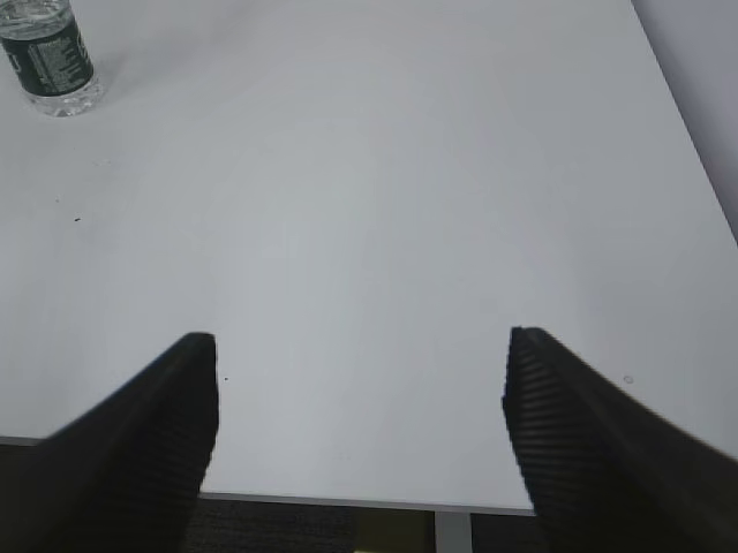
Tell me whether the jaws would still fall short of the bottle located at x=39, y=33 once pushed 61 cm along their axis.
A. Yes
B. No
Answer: B
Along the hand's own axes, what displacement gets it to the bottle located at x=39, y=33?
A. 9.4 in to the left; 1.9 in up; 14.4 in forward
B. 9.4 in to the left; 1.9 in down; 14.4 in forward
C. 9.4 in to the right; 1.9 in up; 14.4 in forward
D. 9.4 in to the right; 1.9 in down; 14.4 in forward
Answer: A
